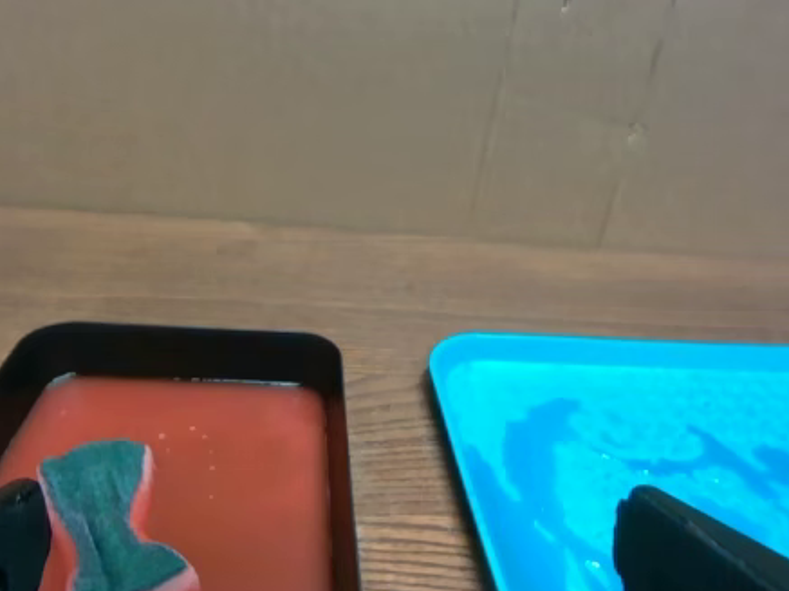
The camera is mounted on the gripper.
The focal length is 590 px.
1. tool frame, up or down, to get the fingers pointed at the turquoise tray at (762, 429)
down
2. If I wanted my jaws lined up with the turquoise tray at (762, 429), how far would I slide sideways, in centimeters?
right 28.3
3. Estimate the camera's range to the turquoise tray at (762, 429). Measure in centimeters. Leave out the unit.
38.2
